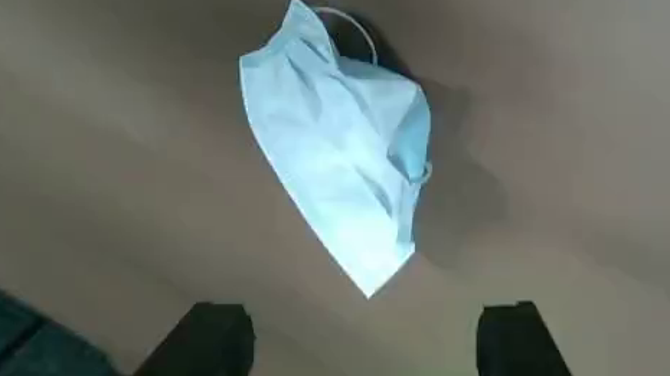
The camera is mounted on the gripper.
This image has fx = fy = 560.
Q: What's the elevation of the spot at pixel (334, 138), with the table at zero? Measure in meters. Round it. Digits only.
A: 0.03
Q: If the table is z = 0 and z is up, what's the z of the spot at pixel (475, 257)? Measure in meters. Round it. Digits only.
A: 0.00
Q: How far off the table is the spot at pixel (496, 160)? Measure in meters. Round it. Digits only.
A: 0.00
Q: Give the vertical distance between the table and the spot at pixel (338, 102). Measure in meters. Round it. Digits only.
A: 0.03
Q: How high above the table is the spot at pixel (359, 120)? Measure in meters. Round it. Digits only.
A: 0.03
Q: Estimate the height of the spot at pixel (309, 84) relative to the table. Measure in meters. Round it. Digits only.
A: 0.02
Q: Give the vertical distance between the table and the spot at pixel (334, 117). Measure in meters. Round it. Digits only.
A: 0.03
